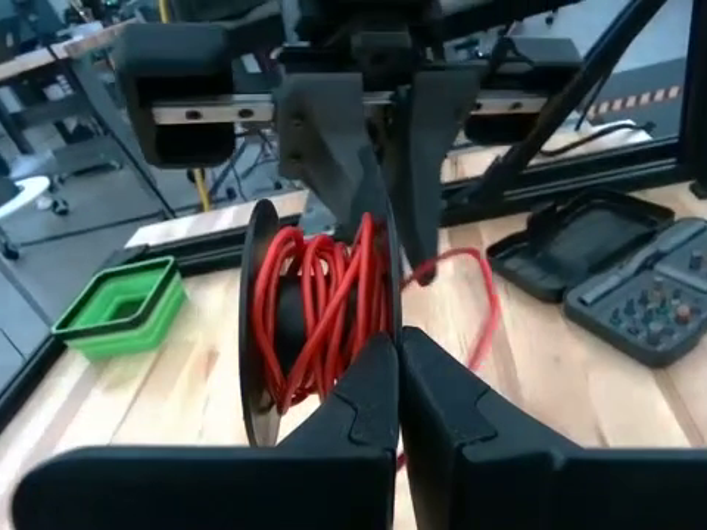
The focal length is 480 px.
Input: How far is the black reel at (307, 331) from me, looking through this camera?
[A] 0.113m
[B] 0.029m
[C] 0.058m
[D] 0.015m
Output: A
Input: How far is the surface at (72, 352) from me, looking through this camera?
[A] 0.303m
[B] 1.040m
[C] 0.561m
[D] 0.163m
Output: C
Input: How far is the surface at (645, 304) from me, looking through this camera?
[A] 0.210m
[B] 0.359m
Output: B
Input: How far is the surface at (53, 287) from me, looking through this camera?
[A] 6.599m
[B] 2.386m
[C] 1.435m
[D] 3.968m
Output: B
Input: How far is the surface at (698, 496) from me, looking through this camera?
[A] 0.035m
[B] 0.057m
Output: A
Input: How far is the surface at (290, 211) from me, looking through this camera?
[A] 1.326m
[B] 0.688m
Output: B
